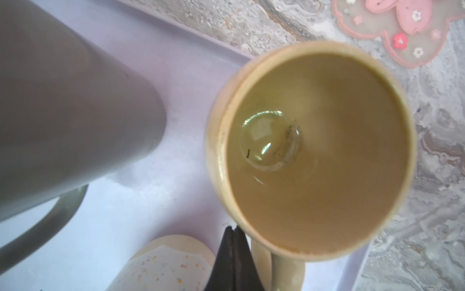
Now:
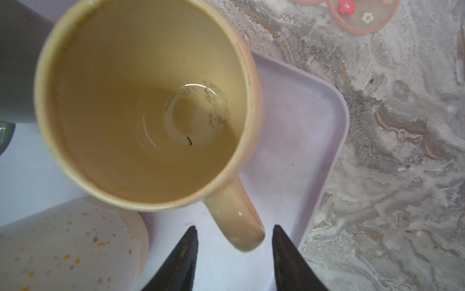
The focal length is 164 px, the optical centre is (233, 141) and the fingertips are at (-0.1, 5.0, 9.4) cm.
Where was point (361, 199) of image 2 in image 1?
[408, 217]
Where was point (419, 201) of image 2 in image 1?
[456, 215]
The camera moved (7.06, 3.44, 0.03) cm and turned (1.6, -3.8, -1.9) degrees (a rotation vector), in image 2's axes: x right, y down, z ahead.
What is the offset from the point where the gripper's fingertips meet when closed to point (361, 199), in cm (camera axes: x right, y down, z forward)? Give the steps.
In image 1: (408, 217)
Lens distortion: small
With the camera's turn undone = (408, 217) rotated by (-1.6, 3.8, 1.9) degrees = (433, 235)
Disparity in x = 433 - 361 = 72 px
Pixels from centre = 433 - 233 = 200 px
Depth = (focal length * move right - pixels from centre * move ahead) / disparity = (164 * 7.06 - 200 * 0.03) / 72 = (1157.84 - 6) / 72 = 1151.84 / 72 = 16.0 cm
Right of the camera: about 12.5 cm
Down from the camera: about 5.3 cm
From the fingertips = (right, down, depth) - fingertips = (12.5, 5.3, 16.0) - (-0.1, 5.0, 9.4) = (12.6, 0.3, 6.6) cm
Between the fingers? no
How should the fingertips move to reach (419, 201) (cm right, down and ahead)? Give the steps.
In image 1: (456, 215)
Lens distortion: small
With the camera's turn undone = (456, 215) rotated by (-1.6, 3.8, 1.9) degrees = (491, 237)
Disparity in x = 491 - 419 = 72 px
Pixels from centre = 491 - 233 = 258 px
Depth = (focal length * move right - pixels from centre * move ahead) / disparity = (164 * 7.06 - 258 * 0.03) / 72 = (1157.84 - 7.74) / 72 = 1150.1 / 72 = 16.0 cm
Right of the camera: about 18.2 cm
Down from the camera: about 5.5 cm
From the fingertips = (right, down, depth) - fingertips = (18.2, 5.5, 16.0) - (-0.1, 5.0, 9.4) = (18.3, 0.5, 6.6) cm
Between the fingers? no
